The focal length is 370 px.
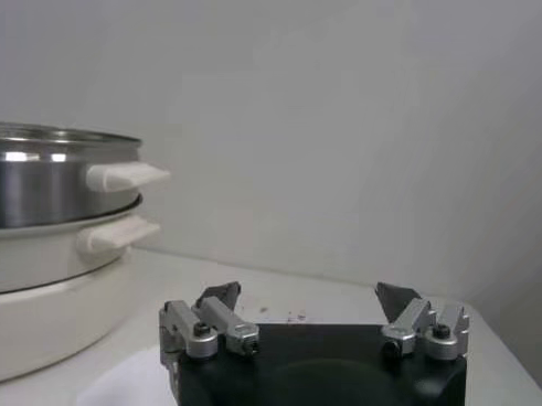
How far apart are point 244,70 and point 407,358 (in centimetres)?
57.2

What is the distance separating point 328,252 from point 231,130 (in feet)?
0.900

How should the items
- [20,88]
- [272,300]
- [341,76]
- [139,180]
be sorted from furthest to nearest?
[20,88] > [341,76] > [272,300] > [139,180]

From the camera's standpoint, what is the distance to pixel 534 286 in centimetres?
59.5

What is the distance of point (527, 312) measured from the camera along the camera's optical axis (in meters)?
0.604

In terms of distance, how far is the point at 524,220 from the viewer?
0.580m

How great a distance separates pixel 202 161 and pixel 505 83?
51.3 cm

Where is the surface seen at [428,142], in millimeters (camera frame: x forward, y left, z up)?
(587, -260, 99)

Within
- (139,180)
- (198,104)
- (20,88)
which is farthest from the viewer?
(20,88)

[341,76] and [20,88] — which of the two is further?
[20,88]

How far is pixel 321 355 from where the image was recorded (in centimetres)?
14.4

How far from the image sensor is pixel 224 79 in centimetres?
63.9

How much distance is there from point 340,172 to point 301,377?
516 mm

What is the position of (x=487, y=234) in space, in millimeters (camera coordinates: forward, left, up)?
(595, -366, -53)

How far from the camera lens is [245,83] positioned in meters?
0.630

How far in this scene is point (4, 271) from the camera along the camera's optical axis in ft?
1.037

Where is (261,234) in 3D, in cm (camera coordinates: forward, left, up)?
(66.5, 1.7, -5.7)

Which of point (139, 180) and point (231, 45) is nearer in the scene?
point (139, 180)

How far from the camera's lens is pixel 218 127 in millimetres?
654

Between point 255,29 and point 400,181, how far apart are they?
0.351 m

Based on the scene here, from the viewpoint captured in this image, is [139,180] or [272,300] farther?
[272,300]

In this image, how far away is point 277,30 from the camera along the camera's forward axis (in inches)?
23.81

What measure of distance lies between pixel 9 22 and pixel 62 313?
0.633 meters
